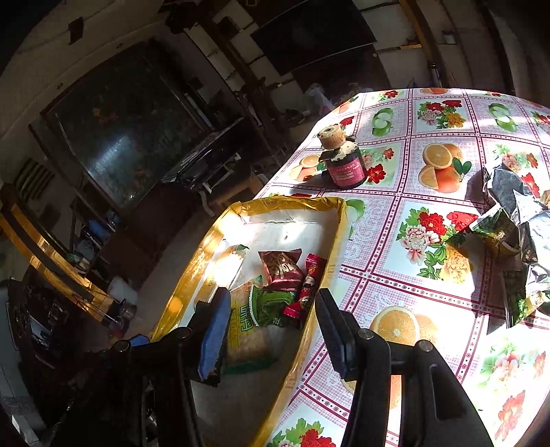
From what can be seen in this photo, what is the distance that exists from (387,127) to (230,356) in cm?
42.9

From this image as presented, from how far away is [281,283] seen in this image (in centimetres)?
20.7

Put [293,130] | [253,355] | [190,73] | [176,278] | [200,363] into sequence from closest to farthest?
1. [200,363]
2. [253,355]
3. [176,278]
4. [293,130]
5. [190,73]

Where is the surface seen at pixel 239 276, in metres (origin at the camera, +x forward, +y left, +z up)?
(0.287, 0.044, -0.054)

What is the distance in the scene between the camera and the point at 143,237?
2462 millimetres

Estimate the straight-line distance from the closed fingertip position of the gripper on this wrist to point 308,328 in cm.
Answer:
5.0

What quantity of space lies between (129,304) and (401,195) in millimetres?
2808

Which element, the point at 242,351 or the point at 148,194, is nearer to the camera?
the point at 242,351

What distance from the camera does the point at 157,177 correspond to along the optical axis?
258.5cm

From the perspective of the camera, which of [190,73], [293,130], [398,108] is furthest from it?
[190,73]

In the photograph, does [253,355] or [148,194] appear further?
[148,194]

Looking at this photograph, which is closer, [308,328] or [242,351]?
[308,328]

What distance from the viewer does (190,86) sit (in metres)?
2.589

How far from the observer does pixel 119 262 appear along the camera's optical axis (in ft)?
7.353

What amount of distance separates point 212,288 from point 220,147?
1.574 metres

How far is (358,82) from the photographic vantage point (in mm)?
1677

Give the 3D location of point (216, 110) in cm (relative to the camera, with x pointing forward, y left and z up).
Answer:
(291.3, 90.1, 207.6)

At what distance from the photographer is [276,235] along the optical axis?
0.301m

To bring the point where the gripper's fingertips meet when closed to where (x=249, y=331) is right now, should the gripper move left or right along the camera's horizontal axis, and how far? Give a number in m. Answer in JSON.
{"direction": "left", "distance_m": 0.024}

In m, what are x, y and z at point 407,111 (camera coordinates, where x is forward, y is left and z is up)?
(0.278, -0.249, 0.231)

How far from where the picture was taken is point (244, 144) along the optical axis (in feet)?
5.483

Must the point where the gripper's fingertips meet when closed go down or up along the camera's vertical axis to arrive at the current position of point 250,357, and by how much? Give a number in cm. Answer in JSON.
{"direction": "down", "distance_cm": 8.0}

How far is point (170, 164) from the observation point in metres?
2.690

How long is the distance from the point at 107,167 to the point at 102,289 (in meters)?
1.655

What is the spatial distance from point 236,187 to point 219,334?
4.677ft

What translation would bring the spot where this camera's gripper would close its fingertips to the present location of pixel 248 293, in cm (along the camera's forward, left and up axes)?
(10.3, 2.7, -2.7)

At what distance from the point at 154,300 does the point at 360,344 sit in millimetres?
2401
